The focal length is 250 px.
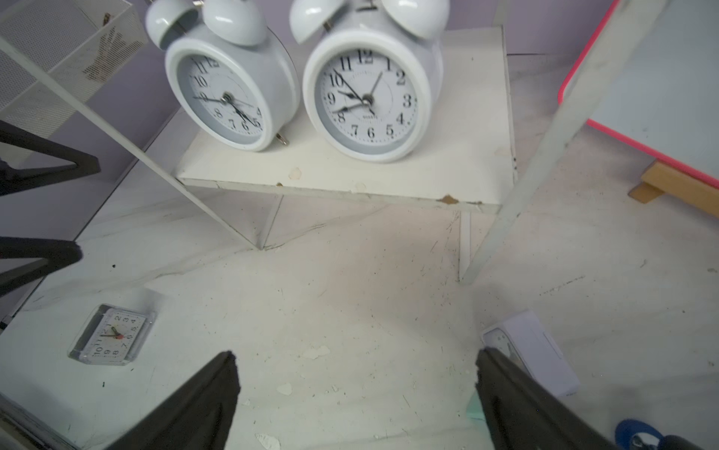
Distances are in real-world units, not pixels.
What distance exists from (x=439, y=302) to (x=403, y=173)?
0.176 m

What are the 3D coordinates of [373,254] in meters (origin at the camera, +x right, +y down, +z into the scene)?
(0.025, 0.043, 0.340)

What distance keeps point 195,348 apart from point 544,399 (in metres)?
0.382

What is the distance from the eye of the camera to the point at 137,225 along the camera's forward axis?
446 millimetres

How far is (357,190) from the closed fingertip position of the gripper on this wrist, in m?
0.118

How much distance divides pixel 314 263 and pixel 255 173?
0.540 feet

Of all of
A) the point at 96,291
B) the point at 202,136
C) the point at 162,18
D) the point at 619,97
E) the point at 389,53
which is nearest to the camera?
the point at 389,53

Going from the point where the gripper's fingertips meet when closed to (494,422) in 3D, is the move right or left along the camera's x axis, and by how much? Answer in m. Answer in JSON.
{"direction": "right", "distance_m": 0.044}

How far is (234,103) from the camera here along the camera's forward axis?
0.195m

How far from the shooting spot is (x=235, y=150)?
0.236 metres

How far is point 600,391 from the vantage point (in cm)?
23.5

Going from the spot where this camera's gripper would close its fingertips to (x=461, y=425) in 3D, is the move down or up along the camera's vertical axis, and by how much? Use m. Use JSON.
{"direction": "down", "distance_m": 0.134}

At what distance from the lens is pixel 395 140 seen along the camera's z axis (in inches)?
7.02

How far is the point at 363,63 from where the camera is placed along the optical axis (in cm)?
14.3

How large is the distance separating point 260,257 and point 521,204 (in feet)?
1.079

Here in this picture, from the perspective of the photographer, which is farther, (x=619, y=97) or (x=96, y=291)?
(x=96, y=291)

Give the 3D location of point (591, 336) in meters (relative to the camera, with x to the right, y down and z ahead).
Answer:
(0.241, 0.111, 0.256)

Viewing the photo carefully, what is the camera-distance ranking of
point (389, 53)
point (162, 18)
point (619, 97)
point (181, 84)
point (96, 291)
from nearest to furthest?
point (389, 53), point (162, 18), point (181, 84), point (619, 97), point (96, 291)

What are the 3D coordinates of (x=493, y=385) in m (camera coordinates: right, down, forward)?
(0.044, 0.049, 0.081)

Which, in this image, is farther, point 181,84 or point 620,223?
point 620,223

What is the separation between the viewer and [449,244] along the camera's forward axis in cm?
32.7

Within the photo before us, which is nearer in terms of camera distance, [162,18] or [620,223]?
[162,18]

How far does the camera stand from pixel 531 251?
304 mm

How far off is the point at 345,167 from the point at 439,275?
0.615ft

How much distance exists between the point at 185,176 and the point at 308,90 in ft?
0.505

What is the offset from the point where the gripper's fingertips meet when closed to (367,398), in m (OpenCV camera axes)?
(0.012, 0.125, 0.171)

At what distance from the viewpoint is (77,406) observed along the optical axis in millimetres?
318
